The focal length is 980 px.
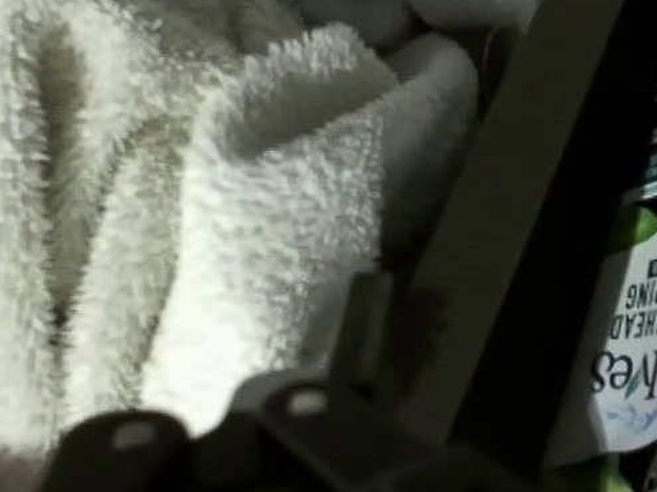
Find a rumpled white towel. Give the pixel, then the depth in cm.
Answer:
[66,155], 20.1 cm

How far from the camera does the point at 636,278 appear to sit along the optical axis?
23.3 centimetres

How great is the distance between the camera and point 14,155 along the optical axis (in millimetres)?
196

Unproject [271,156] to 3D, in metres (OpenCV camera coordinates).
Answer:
(-0.011, -0.018, 0.197)

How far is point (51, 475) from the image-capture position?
0.353 feet

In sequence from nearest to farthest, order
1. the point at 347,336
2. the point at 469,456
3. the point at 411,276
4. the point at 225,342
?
1. the point at 469,456
2. the point at 347,336
3. the point at 225,342
4. the point at 411,276

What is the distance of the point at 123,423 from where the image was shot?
0.368ft

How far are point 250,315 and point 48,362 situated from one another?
4.7 centimetres

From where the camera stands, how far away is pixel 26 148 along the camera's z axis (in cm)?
19.6

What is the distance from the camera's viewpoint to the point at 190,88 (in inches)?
8.19

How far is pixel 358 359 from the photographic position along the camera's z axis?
0.425 feet

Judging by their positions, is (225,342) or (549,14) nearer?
(225,342)

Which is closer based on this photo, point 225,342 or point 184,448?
point 184,448

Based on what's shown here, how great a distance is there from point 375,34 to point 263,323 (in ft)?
0.445

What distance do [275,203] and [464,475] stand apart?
106 mm

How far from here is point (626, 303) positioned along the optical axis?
0.762 feet

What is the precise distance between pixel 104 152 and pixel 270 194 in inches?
1.39

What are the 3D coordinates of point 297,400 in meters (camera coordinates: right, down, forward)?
(-0.003, 0.018, 0.118)
